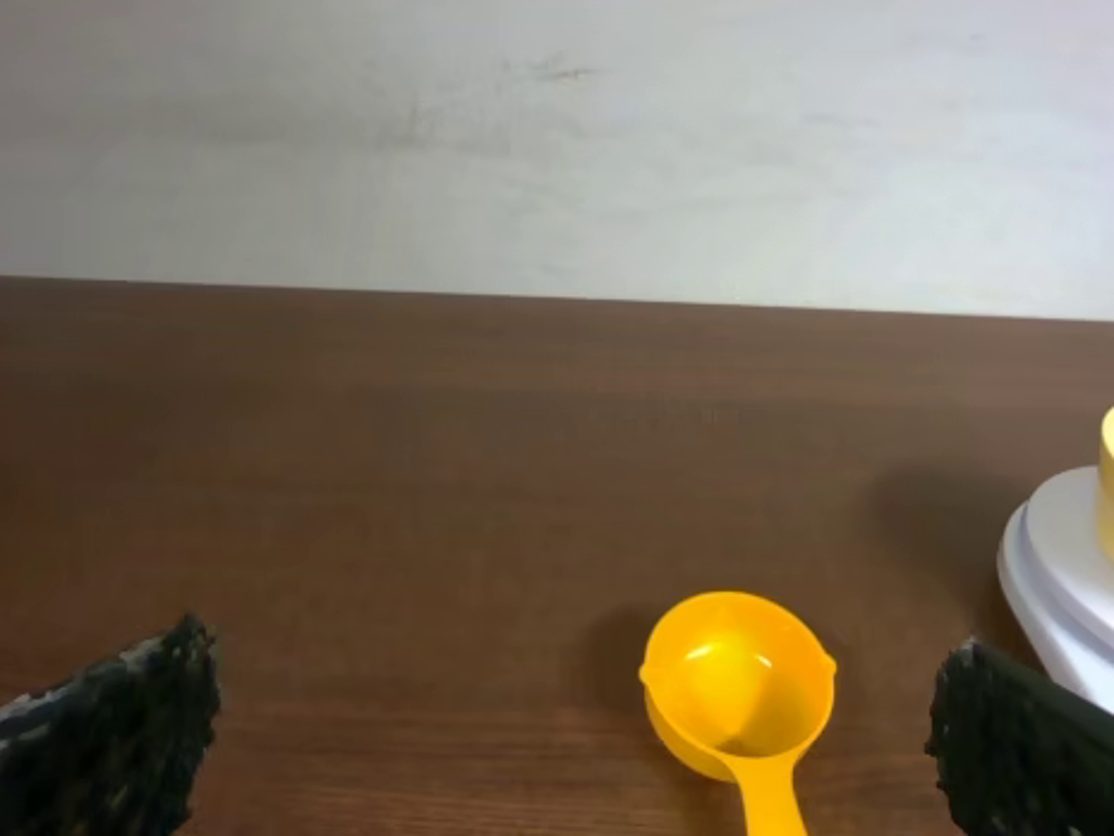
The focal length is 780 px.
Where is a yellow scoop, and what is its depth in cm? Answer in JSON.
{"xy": [739, 669], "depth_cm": 29.4}
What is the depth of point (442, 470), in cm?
41.9
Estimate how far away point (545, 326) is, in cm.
57.7
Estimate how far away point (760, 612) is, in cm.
29.1
